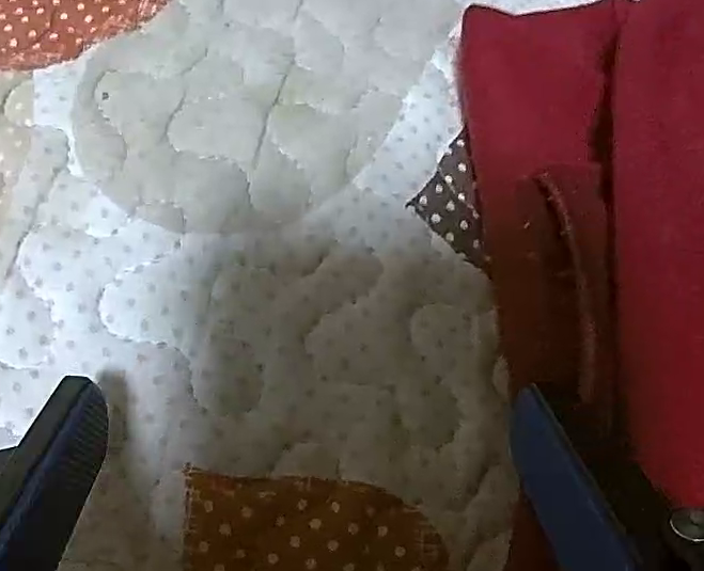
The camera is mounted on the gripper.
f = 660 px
### From the camera, how far is point <434, 396>?
14.3cm

### Estimate the extra distance from the camera to point <89, 25> compared with point <183, 395>.
2.8cm

### How far away does point <421, 312> sit from the point where this was shot?
15.0cm

### If I'm looking through this camera, how far away is point <287, 18>?
17.4cm

